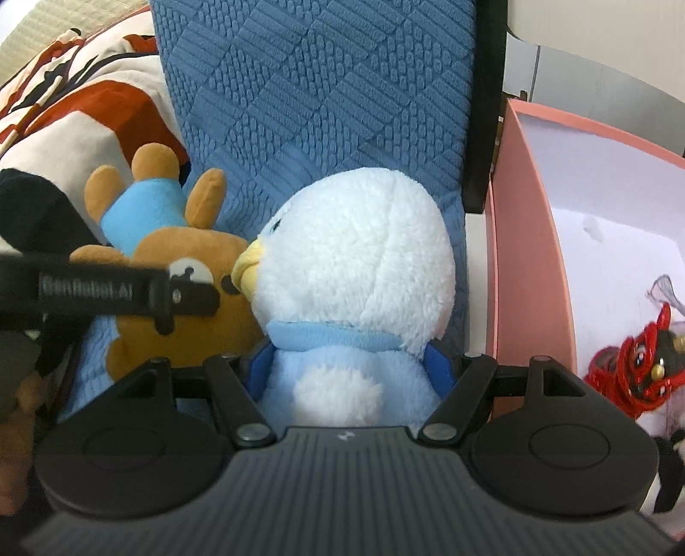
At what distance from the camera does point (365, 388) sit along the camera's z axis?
94 mm

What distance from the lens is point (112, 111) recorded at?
0.990 ft

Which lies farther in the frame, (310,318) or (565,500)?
(310,318)

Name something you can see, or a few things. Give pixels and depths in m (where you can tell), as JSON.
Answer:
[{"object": "duck plush", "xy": [355, 257], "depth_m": 0.112}, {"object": "bear", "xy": [171, 317]}]

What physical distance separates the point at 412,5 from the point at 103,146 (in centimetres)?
38.6

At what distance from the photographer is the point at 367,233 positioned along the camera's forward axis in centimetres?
11.5

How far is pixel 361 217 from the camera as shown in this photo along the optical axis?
11.8 centimetres

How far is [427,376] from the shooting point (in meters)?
0.109

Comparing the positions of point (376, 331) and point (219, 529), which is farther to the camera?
point (376, 331)

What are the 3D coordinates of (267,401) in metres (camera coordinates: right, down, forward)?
(-0.027, 0.042, 0.097)

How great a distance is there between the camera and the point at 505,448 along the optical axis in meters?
0.050

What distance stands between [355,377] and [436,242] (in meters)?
0.061

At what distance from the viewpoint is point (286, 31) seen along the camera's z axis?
0.781 feet

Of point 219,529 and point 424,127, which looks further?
point 424,127

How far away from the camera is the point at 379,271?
111mm

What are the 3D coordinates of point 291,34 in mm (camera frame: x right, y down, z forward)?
(-56, -232, 240)

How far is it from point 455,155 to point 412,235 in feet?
0.628

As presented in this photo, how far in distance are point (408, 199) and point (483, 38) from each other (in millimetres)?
196
